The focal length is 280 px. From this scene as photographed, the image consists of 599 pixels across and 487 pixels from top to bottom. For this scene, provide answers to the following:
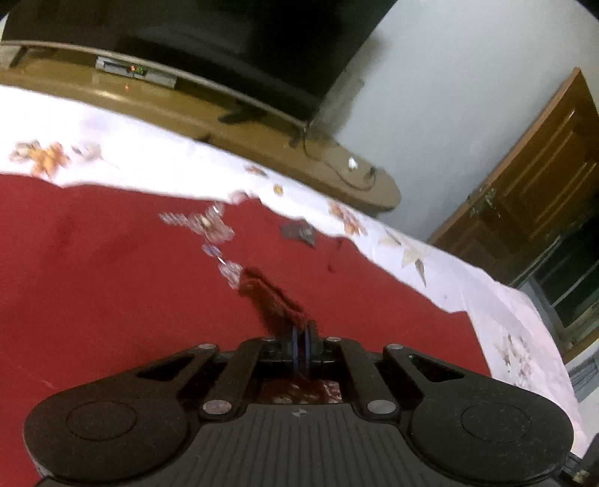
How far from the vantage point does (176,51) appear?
0.52 meters

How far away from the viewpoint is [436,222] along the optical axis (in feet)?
4.50

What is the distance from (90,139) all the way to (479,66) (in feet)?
4.26

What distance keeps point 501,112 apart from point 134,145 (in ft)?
4.58

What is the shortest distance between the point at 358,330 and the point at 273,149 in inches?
21.05

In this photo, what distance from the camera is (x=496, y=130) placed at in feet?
3.22

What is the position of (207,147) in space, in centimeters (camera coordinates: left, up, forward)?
(12.1, 14.6, 32.8)

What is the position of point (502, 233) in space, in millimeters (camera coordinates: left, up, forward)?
(-1144, 156, 1297)

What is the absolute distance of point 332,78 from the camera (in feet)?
2.07

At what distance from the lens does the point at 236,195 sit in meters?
0.28

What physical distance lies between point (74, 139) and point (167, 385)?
11.31 inches

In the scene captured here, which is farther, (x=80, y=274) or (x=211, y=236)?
(x=211, y=236)

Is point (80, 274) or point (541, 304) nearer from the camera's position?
point (80, 274)

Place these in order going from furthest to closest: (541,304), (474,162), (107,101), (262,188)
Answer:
(541,304)
(474,162)
(107,101)
(262,188)

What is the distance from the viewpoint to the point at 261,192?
313 mm

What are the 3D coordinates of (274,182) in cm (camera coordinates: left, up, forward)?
(3.4, 9.8, 34.6)

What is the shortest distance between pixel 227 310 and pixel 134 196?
127 millimetres

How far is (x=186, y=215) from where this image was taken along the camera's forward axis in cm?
22.6

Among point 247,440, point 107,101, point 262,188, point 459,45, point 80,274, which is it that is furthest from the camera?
point 459,45

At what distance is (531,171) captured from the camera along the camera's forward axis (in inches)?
40.03

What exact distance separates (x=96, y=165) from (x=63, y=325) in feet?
0.54

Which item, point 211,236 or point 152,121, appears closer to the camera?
point 211,236

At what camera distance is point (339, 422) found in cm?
5.7
